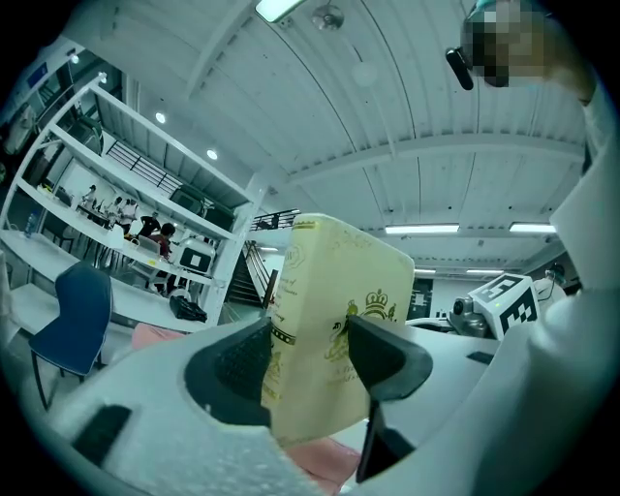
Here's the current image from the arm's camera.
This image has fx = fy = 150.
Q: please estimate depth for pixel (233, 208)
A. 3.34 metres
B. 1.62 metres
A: B
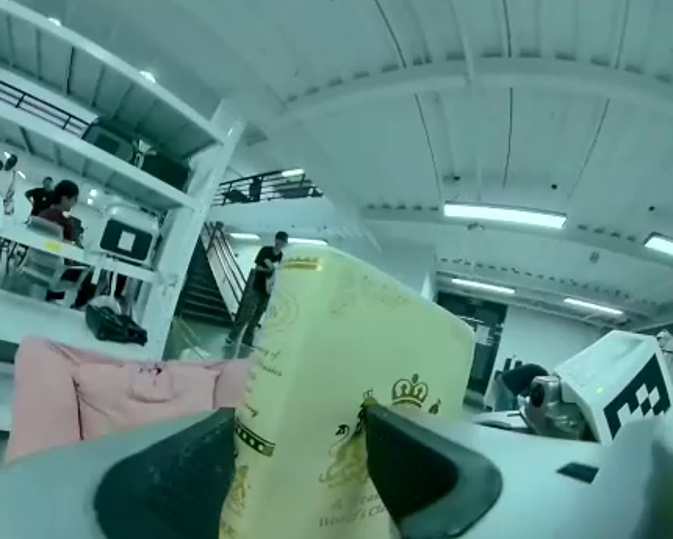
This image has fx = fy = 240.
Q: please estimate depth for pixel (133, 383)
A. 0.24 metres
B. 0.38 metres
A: B
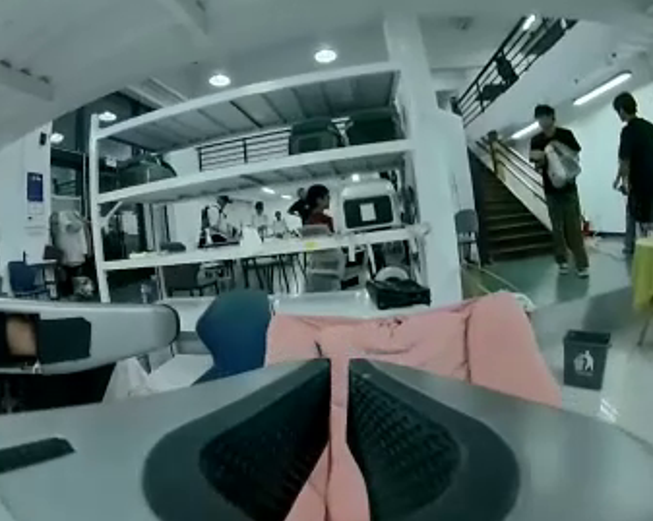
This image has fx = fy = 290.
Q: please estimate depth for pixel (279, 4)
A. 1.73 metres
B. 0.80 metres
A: A
